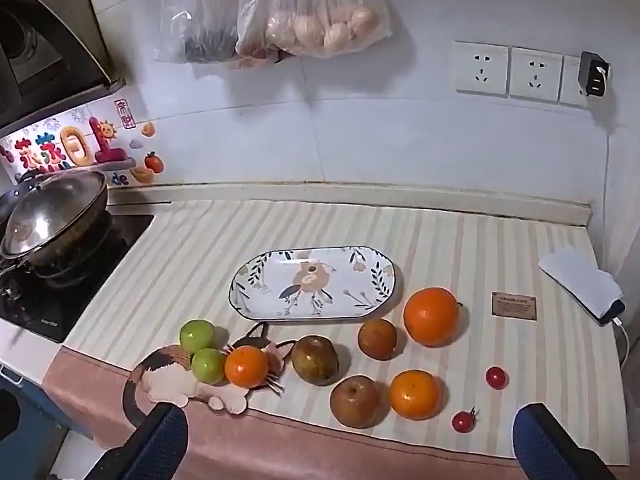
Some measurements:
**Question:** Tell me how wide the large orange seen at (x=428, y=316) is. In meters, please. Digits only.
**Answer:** 0.075

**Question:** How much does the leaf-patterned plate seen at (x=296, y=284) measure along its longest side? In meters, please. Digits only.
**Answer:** 0.276

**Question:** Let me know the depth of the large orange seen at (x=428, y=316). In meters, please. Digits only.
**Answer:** 0.527

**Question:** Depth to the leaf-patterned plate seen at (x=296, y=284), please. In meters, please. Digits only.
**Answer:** 0.664

